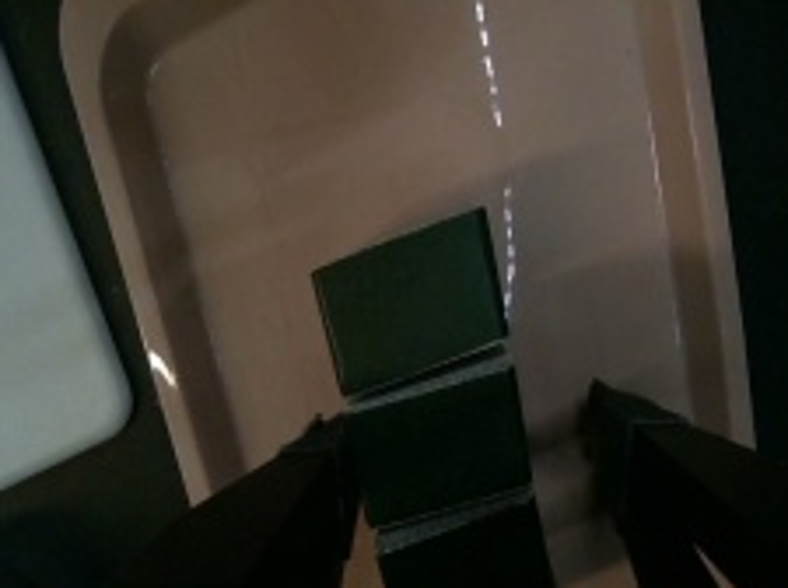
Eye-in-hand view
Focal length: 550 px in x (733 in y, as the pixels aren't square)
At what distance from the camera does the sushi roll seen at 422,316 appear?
approximately 0.122 metres
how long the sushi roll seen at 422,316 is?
approximately 0.039 metres
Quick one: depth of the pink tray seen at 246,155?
approximately 0.144 metres
